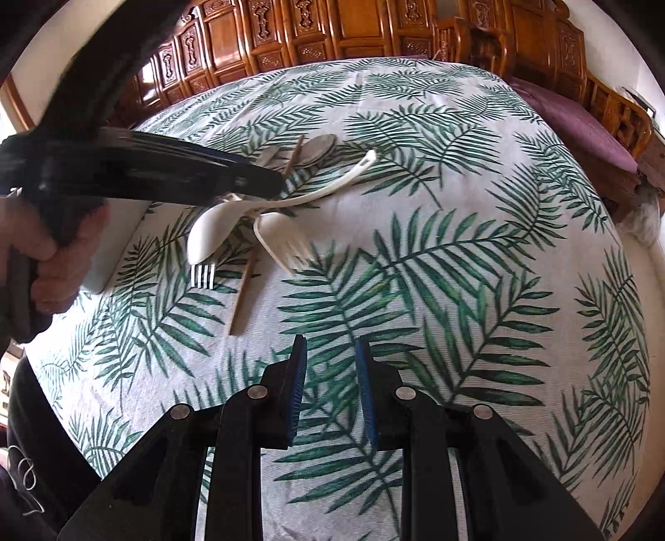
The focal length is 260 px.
- how far away is the point at x=466, y=145 from the camera in this shot
[centimeters]
- 21.0 centimetres
- Determine the distance from the point at x=452, y=371 to the point at x=324, y=60. [centimeters]
- 130.8 centimetres
- Not the pixel distance, the real one: how far is the point at x=203, y=209 from the point at x=154, y=127, in centimeters?
- 58.4 centimetres
- Could you estimate how far the point at x=278, y=245 is from the camera, in centimeters?
- 16.2 centimetres
- Is the point at x=154, y=127 or is the point at x=324, y=60 the farther one from the camera?
- the point at x=324, y=60
